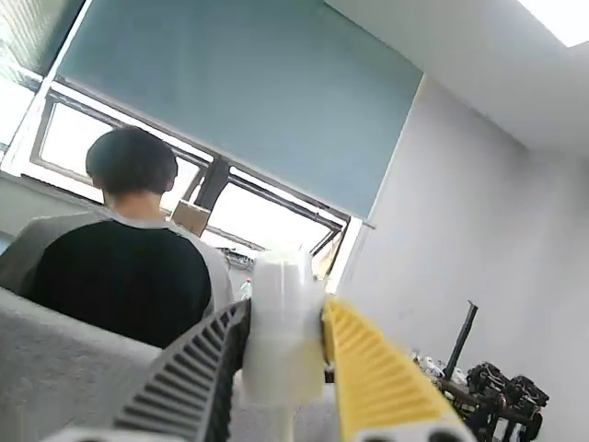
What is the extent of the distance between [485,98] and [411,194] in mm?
793

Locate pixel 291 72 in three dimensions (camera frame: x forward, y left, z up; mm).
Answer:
(2320, 23, 837)

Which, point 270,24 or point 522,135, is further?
point 522,135

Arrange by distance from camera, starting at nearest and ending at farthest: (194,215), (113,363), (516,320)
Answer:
(113,363), (194,215), (516,320)

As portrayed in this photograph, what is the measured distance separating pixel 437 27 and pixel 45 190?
7.239ft

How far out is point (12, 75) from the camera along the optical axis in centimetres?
185.7

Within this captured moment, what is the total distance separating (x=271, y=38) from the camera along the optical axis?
2.26 m

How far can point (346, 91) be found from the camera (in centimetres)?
246.5

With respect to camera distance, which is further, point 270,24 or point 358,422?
point 270,24

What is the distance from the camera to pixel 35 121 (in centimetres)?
200.6

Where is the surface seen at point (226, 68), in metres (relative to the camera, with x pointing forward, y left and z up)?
(2.181, 0.359, 0.805)

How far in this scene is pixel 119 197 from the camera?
0.87 metres

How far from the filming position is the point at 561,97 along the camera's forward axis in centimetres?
244.0

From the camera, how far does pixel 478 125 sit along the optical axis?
116.75 inches

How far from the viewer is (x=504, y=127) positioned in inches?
118.56

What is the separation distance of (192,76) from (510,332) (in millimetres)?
2604

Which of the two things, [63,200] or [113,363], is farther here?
[63,200]

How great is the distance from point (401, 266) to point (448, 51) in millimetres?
1359

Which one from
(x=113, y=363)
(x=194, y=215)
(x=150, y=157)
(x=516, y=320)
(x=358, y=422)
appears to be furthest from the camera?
(x=516, y=320)

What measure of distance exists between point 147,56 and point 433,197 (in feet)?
6.46

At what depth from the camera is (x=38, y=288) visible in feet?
2.49

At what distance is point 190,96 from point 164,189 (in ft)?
4.44

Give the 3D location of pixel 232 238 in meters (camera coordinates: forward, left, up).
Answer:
(2.415, 0.367, -0.096)
